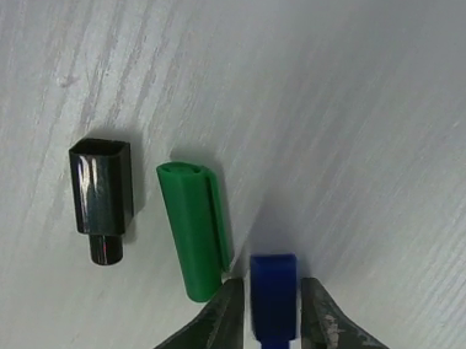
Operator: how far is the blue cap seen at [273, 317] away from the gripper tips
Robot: 1.1 centimeters away.
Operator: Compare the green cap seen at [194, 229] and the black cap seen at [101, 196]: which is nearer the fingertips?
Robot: The answer is the green cap.
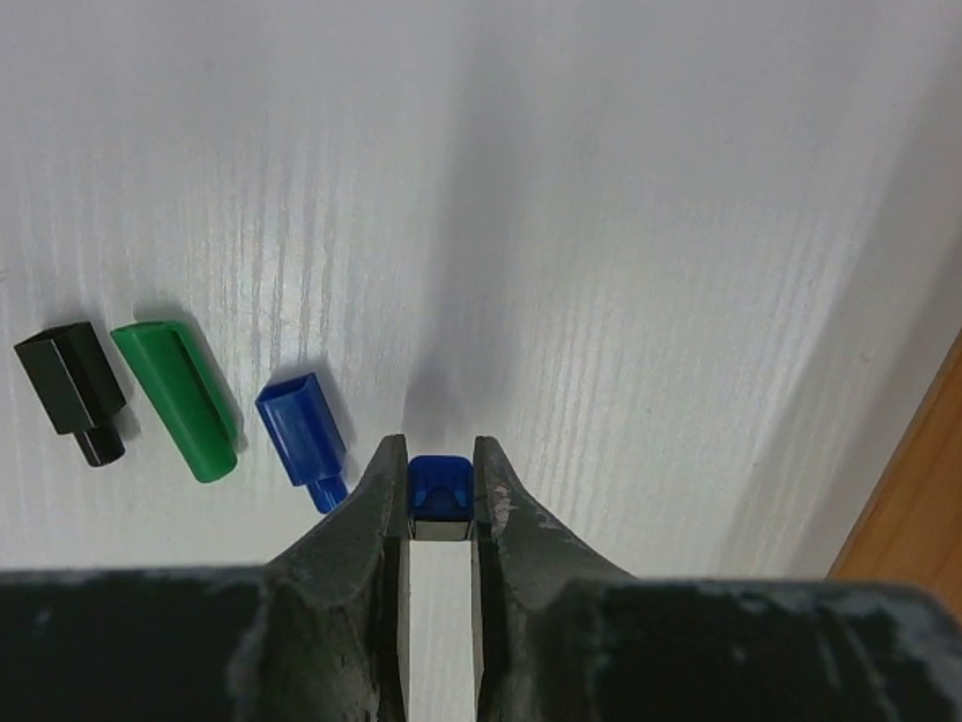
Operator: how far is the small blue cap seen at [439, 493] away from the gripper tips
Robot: 2.7 centimeters away.
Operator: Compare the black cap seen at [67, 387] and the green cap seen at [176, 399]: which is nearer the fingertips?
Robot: The answer is the green cap.
